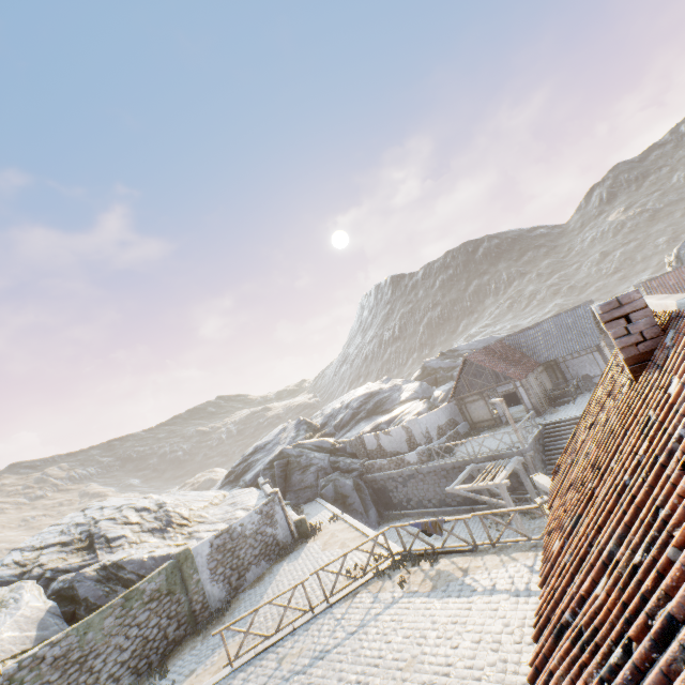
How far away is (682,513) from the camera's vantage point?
2.31 meters

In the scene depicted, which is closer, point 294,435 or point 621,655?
point 621,655

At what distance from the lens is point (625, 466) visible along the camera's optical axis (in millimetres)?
3676

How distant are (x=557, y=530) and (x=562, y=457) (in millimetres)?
2910

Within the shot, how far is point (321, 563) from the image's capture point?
16.0 meters

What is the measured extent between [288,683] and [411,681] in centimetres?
381

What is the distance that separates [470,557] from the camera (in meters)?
11.7

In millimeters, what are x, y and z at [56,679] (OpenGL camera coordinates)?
(-9457, -11118, -11312)

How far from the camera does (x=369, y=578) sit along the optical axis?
1288cm

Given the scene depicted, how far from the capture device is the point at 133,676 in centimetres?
1267

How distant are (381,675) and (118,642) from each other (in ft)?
35.1

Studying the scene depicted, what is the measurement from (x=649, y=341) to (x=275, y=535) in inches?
783

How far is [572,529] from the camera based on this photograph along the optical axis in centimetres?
467

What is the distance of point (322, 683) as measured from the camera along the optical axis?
8.99 meters

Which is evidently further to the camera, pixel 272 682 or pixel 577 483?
pixel 272 682

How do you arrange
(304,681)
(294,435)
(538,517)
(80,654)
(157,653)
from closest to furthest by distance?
(304,681) < (80,654) < (157,653) < (538,517) < (294,435)

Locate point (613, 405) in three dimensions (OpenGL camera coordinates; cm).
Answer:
(427, -99, -539)

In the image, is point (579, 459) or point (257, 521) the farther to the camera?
point (257, 521)

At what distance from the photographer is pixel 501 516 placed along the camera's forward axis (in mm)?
19969

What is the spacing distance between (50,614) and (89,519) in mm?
10303

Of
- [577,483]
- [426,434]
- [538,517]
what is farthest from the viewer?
[426,434]

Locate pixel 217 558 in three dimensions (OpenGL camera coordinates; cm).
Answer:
(-601, -1040, -1652)

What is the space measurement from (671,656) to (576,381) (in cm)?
2844
